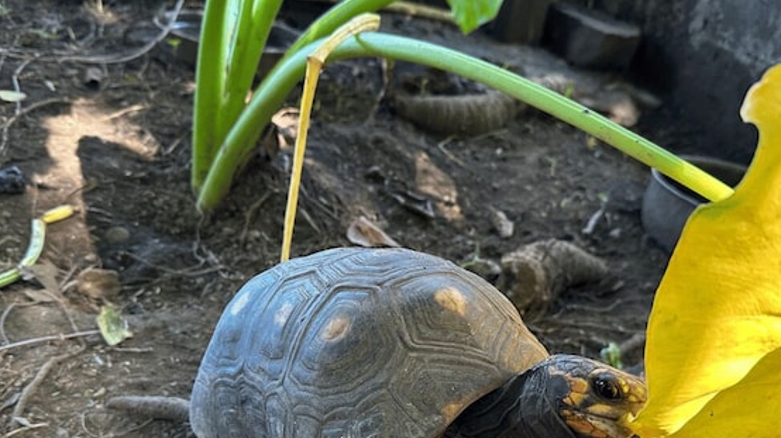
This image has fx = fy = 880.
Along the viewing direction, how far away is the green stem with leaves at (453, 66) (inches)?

31.2

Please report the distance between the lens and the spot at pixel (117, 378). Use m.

0.946

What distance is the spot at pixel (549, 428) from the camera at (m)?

0.627

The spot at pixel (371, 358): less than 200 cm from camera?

Yes

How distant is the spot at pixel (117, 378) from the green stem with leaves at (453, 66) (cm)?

47.7

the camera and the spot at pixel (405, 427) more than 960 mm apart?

No

